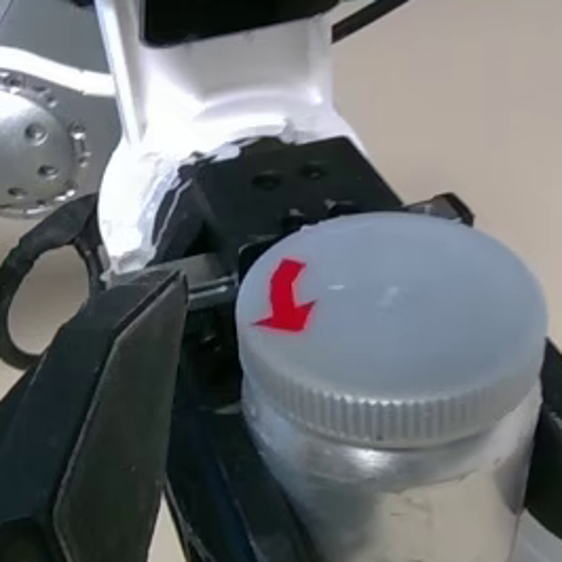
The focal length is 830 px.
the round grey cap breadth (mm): 52
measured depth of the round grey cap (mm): 139
